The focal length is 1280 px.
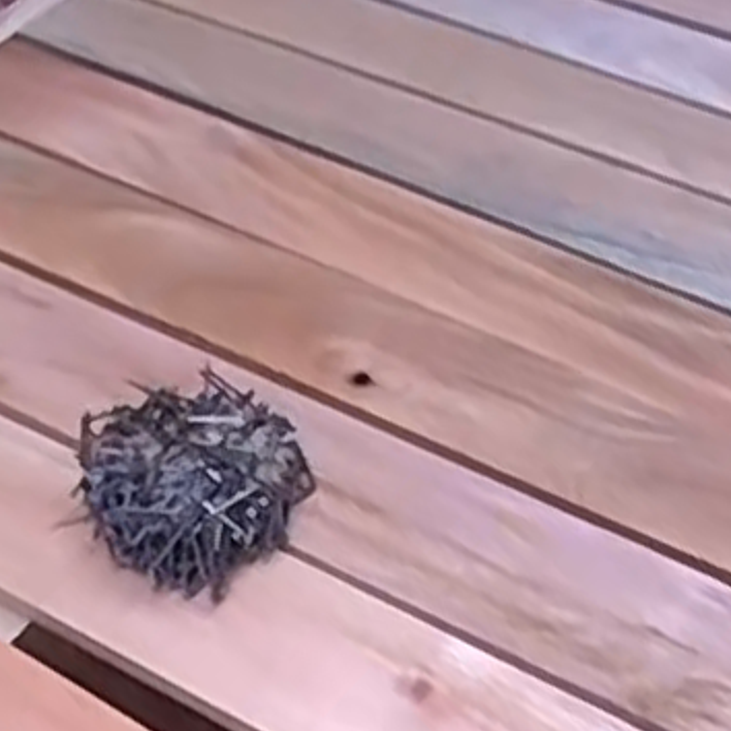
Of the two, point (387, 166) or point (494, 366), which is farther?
point (387, 166)

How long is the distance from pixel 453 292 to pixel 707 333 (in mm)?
120

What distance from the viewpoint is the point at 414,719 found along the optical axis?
45.6cm

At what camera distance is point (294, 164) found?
0.68 m

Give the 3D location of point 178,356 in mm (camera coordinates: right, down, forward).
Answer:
(-83, -4, 570)

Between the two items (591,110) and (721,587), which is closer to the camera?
(721,587)

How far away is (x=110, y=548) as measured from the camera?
1.624 feet

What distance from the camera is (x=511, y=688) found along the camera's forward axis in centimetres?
46.6

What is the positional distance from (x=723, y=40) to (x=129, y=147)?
1.189 ft

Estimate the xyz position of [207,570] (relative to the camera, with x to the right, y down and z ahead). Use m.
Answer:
(-0.059, 0.077, 0.480)

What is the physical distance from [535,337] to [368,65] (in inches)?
9.46

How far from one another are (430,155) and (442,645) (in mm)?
302

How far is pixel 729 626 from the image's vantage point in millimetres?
488

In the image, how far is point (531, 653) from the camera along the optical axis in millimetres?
477

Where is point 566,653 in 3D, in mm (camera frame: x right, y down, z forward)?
(75, 107, 478)

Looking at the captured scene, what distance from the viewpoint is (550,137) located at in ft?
2.32

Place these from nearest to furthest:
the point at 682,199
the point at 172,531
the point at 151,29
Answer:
1. the point at 172,531
2. the point at 682,199
3. the point at 151,29

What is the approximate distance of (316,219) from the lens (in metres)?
0.65

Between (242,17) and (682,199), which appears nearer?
(682,199)

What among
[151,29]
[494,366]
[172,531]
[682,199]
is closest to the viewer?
[172,531]

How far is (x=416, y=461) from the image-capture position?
54.3cm

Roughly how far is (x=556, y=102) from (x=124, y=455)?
1.181 feet

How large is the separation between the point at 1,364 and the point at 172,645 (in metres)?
0.17
